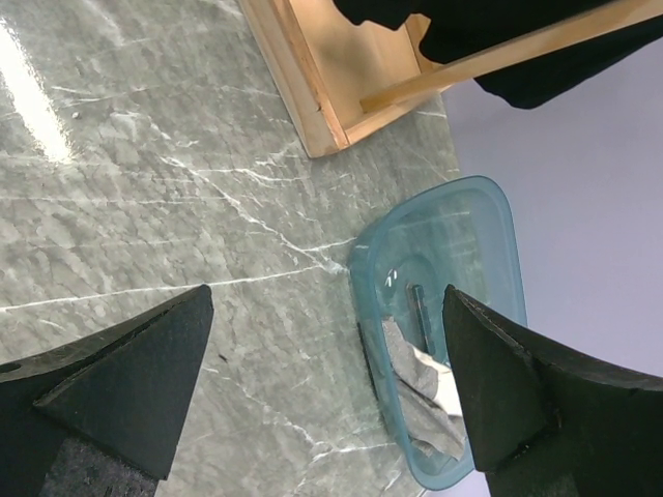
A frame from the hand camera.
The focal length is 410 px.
Find the difference in distance from the camera, pixel (503,301) versus pixel (281,366).
[A] 283 mm
[B] 178 mm
B
Let me know the depth of pixel (452,187).
[A] 680 mm
[B] 462 mm
B
Would you say pixel (336,210) or pixel (181,254) is farther from the camera?
[A] pixel (336,210)
[B] pixel (181,254)
A
Can you measure pixel (452,187) to pixel (614,114)?
[A] 97 mm
[B] 138 mm
[C] 196 mm
C
Pixel (535,420) — depth?
[A] 28 mm
[B] 128 mm
[C] 46 mm
[D] 77 mm
D
What's the z-distance of pixel (614,114) from the camera?
[A] 1537 mm
[B] 448 mm
[C] 830 mm
B
